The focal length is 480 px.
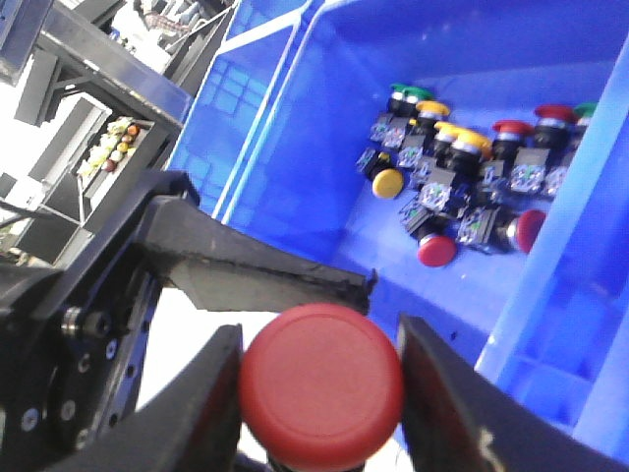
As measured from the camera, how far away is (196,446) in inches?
2.90

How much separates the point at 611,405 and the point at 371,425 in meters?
0.131

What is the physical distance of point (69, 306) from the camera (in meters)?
0.145

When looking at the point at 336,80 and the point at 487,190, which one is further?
the point at 336,80

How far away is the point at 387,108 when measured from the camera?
63.9 centimetres

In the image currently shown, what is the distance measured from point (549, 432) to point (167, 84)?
41.00 inches

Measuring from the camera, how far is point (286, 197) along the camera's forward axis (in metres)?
0.608

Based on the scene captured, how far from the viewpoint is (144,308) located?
0.169m

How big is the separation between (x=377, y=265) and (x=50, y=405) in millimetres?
460

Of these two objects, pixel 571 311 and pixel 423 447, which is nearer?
pixel 423 447

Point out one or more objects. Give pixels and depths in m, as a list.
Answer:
- dark red button (323, 384): 0.106 m
- blue crate (296, 147): 0.601 m

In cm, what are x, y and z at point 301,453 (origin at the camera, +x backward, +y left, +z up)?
(-9.9, 0.2, -4.7)

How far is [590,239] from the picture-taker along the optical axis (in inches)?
8.98

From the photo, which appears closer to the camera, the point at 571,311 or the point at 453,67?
the point at 571,311

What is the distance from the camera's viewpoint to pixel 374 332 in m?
0.113

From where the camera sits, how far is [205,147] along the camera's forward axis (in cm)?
98.2

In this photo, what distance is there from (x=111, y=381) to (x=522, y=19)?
41.6 centimetres

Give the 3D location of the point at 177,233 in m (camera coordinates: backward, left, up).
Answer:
(-0.163, 0.045, -0.003)
